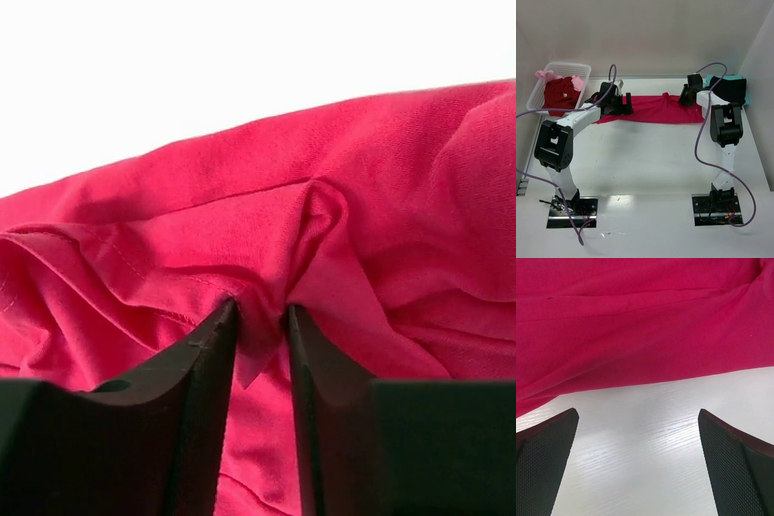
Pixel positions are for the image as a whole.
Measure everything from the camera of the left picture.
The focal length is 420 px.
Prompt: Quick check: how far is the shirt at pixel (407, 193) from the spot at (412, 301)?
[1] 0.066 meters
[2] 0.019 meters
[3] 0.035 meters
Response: 3

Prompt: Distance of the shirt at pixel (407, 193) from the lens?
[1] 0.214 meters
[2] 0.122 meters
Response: 2

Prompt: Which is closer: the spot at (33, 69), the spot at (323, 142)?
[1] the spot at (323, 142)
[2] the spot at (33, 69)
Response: 1

